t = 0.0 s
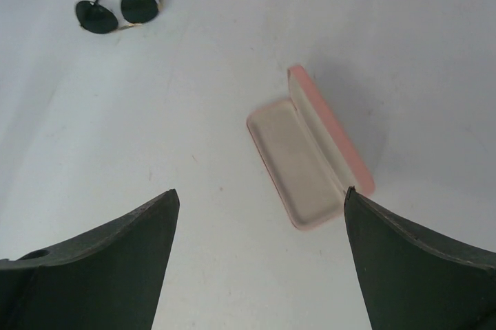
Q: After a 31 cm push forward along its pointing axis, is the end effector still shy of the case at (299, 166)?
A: No
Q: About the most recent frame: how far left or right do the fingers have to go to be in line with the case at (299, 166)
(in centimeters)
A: 4.7 to the right
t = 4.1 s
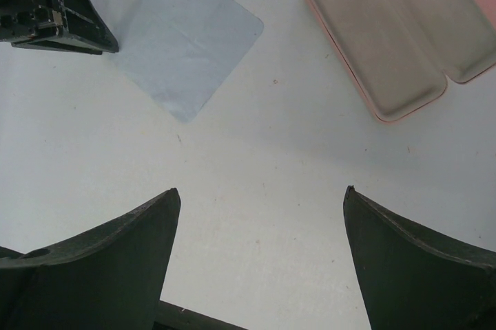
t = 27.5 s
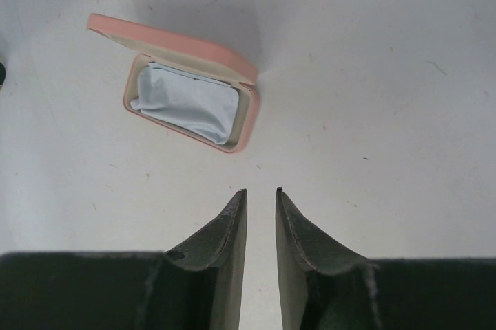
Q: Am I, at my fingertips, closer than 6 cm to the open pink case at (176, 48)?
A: No
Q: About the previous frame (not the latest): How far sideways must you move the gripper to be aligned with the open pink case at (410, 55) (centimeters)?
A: 14.2 to the right
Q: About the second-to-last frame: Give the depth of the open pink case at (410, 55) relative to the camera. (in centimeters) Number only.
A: 28.2
